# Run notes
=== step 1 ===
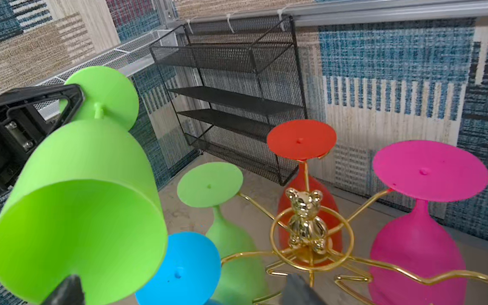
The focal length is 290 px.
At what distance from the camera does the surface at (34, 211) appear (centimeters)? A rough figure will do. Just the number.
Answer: 14
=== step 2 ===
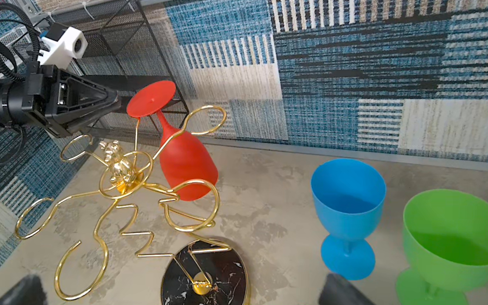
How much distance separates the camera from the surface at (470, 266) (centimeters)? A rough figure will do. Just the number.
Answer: 32
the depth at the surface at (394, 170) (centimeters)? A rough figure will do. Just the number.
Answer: 61
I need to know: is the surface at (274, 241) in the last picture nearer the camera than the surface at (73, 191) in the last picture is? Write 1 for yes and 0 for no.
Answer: 1
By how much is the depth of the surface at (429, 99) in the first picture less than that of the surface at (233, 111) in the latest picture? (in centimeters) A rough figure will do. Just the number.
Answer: 18
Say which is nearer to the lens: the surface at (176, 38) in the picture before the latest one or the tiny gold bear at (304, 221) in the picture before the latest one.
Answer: tiny gold bear at (304, 221) in the picture before the latest one
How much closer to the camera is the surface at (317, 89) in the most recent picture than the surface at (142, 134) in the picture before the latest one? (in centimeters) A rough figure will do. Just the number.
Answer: 21
